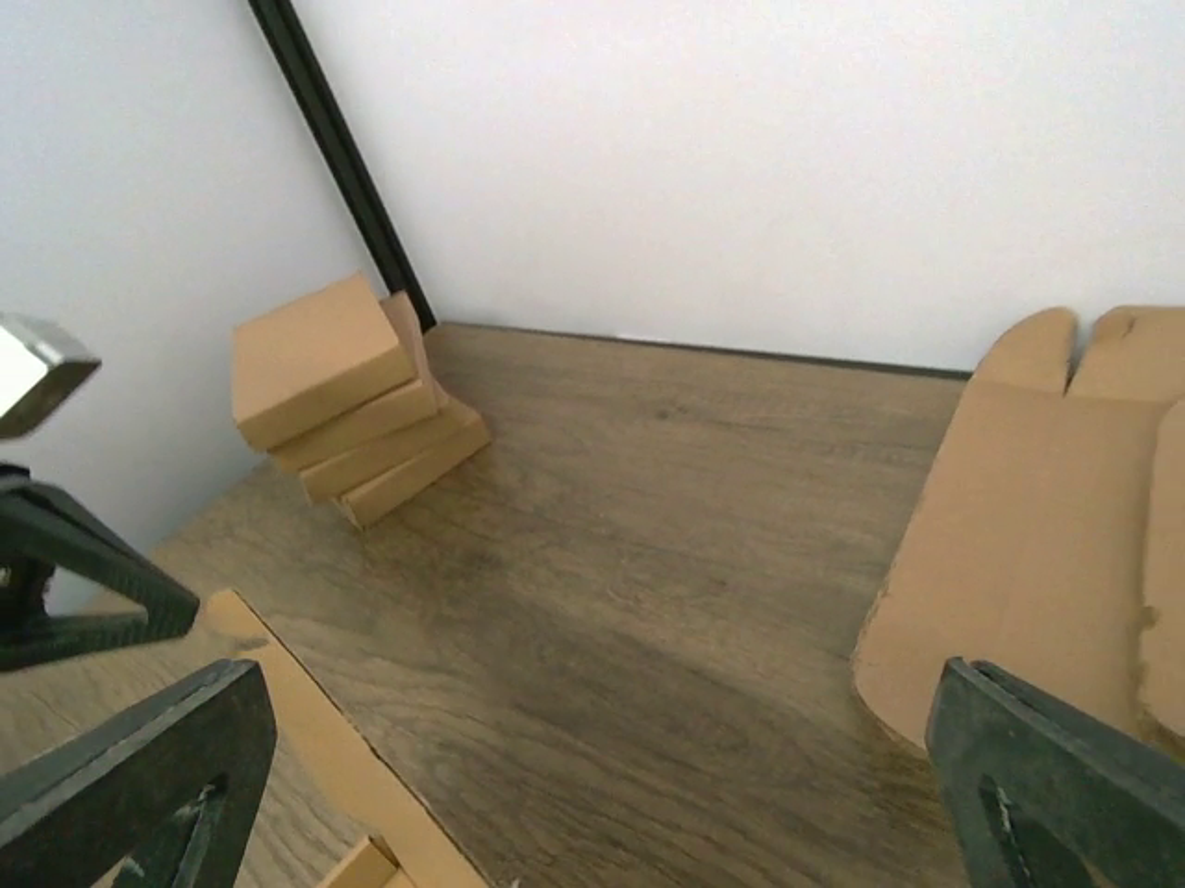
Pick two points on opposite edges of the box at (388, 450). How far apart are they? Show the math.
Actual size ≈ 14.9 cm
Endpoints: (306, 489), (473, 410)
Size in pixels = √((473 - 306)² + (489 - 410)²) = 185 px
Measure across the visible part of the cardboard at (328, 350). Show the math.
Actual size ≈ 13.1 cm
Endpoints: (232, 399), (388, 321)
Size in pixels = √((388 - 232)² + (399 - 321)²) = 174 px
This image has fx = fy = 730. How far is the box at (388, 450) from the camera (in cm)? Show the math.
Distance = focal length × actual size / size in pixels = 730 × 14.9 / 185 = 58.8 cm
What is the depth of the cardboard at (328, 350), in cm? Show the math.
Distance = focal length × actual size / size in pixels = 730 × 13.1 / 174 = 55.0 cm
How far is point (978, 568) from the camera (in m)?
0.394
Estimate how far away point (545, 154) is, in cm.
65.2
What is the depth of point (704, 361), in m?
0.651
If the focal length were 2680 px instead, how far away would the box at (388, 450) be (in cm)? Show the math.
Distance = focal length × actual size / size in pixels = 2680 × 14.9 / 185 = 215.8 cm
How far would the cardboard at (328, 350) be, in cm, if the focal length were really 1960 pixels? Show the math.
Distance = focal length × actual size / size in pixels = 1960 × 13.1 / 174 = 147.6 cm
